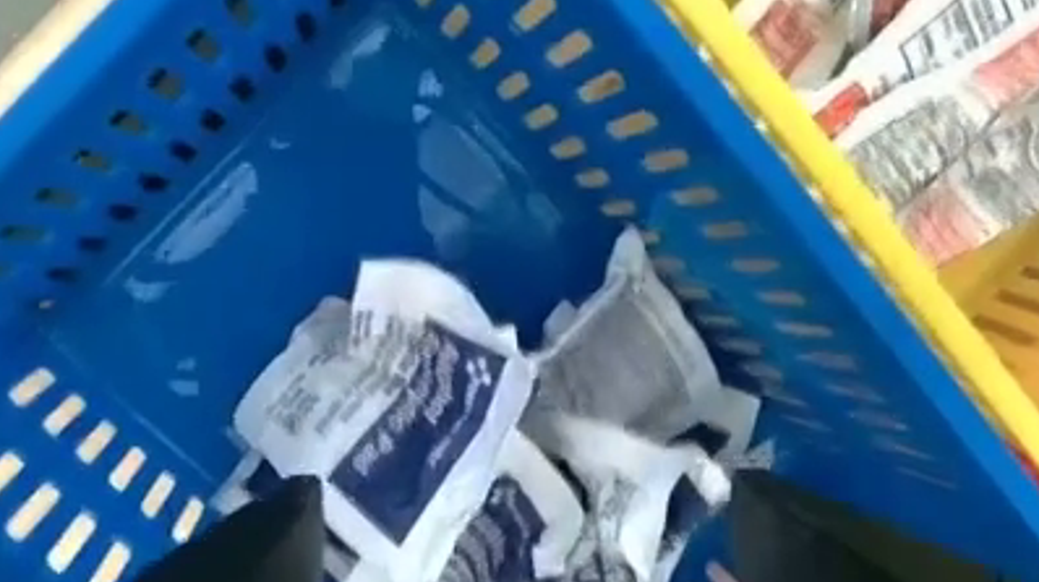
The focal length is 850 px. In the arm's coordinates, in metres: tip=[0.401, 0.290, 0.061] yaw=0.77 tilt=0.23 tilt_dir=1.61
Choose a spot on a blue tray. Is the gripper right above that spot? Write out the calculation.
Blue tray: pixel (97, 241)
Spot straight below the gripper: (487, 451)
Offset right in the picture: about -0.061 m
Offset up in the picture: about 0.032 m
Picture right, in the arm's axes = (cos(yaw), sin(yaw)) = (cos(0.77), sin(0.77)) = (0.718, 0.696)
Picture up, in the arm's axes = (-sin(yaw), cos(yaw)) = (-0.696, 0.718)
Move = offset right * picture right + offset up * picture up = -0.061 * (0.718, 0.696) + 0.032 * (-0.696, 0.718) = (-0.066, -0.019) m
New position = tip + move = (0.401, 0.290) + (-0.066, -0.019) = (0.335, 0.271) m
Distance to move = sqrt((-0.066)^2 + (-0.019)^2) = 0.069 m
Lined up (within 0.02 m)? 0.069 >= 0.02, so no
